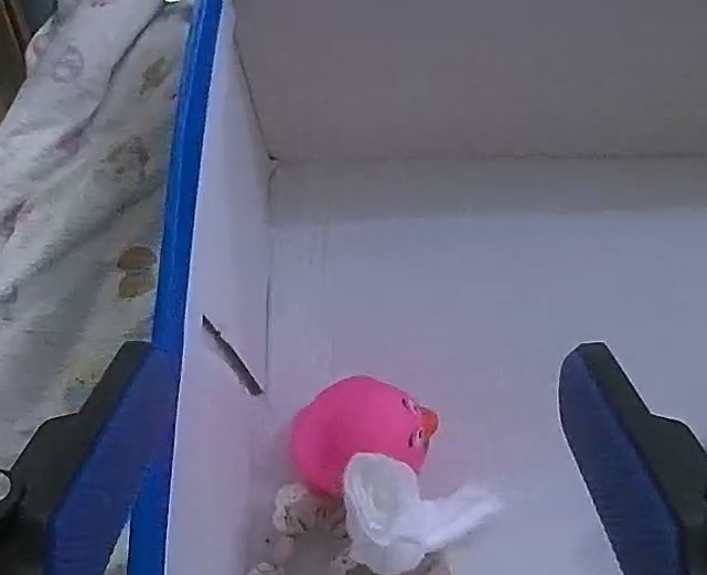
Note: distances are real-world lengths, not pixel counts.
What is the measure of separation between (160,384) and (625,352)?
203 mm

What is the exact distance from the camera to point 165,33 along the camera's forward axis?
0.418 m

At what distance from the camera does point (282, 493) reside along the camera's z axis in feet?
0.776

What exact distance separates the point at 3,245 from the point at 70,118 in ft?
0.310

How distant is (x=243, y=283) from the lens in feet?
0.770

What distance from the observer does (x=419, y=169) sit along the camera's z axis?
297mm

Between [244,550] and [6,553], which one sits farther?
[244,550]

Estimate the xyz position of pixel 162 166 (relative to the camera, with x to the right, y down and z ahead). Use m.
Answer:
(-0.100, -0.061, 0.341)

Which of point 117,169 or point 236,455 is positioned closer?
point 236,455

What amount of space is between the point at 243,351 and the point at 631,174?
189 mm

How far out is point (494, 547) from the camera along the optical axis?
23.4cm

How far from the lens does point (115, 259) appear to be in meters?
0.315

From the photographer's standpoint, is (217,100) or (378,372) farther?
(378,372)

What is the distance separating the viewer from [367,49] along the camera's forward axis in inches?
9.14

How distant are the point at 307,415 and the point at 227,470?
0.129ft

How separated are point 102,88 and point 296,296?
20.4cm

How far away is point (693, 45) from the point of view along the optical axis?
0.223 m

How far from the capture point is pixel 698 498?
0.075 m

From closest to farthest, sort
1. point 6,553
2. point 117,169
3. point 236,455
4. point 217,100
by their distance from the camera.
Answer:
point 6,553, point 217,100, point 236,455, point 117,169

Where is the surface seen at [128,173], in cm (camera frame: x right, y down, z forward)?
(-11.7, -5.6, 33.6)

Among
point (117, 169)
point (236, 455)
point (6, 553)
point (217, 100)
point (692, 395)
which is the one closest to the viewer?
point (6, 553)

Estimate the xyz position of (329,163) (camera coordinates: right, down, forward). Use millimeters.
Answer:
(-11, -55, 301)

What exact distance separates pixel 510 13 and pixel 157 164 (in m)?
0.204
